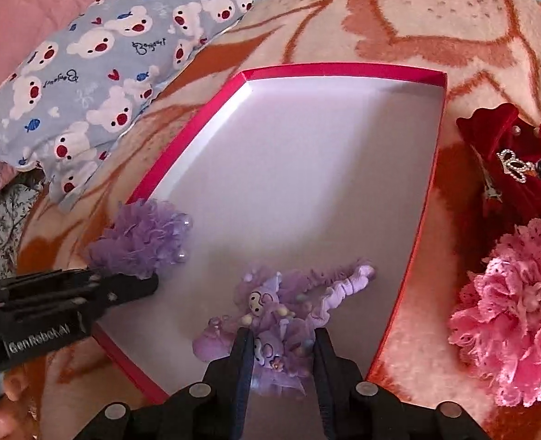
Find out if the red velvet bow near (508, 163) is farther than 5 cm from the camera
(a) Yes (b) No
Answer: a
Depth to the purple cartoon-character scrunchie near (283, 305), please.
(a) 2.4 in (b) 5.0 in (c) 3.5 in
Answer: b
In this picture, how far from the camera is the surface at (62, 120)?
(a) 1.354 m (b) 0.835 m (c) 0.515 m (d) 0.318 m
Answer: d
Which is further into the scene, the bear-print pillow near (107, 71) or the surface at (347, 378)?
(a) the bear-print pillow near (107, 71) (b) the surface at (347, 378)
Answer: a
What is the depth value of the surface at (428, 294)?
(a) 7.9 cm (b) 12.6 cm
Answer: b
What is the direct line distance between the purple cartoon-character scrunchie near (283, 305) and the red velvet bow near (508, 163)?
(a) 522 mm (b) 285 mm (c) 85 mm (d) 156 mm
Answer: d
